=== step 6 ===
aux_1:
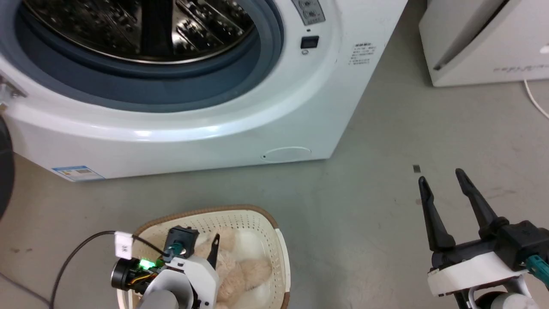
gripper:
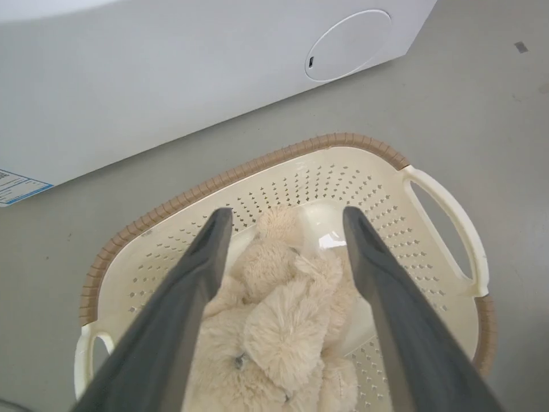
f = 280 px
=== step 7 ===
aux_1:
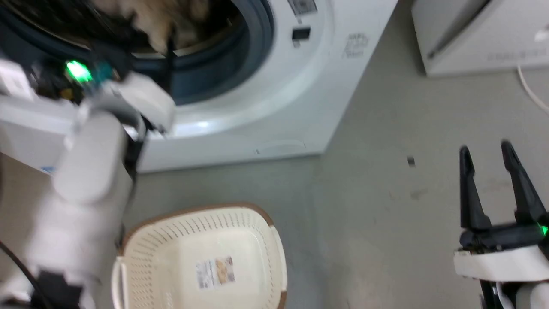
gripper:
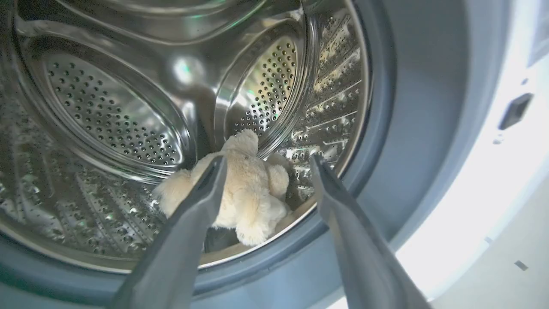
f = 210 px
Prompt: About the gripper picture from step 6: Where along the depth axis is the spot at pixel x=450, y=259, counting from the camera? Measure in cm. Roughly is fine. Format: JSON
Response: {"answer_cm": 23}

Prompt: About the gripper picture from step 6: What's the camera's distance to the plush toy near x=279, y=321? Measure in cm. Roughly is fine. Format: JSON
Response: {"answer_cm": 20}

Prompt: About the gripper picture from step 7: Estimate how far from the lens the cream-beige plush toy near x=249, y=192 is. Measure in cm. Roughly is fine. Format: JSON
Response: {"answer_cm": 25}

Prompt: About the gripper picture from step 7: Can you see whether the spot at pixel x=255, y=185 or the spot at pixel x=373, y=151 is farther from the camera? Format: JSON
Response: {"answer": "spot at pixel x=255, y=185"}

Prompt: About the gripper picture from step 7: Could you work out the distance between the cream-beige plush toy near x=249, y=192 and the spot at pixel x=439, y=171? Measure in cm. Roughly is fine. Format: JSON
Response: {"answer_cm": 19}

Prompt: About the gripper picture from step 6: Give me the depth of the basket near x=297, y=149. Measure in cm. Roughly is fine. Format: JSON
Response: {"answer_cm": 24}

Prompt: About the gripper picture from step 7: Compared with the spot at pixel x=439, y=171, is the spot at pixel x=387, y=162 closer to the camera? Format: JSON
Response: {"answer": false}

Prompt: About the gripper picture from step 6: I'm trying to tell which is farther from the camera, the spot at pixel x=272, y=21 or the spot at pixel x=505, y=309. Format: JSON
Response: {"answer": "spot at pixel x=505, y=309"}

